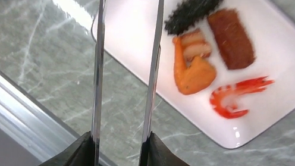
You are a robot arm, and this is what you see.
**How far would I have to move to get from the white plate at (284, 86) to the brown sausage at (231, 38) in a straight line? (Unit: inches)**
3.4 in.

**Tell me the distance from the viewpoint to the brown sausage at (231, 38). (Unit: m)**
0.261 m.

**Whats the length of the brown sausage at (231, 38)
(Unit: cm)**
7.2 cm.

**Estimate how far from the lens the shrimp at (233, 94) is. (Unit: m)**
0.289 m.

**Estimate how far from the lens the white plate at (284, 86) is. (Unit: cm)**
27.3 cm.

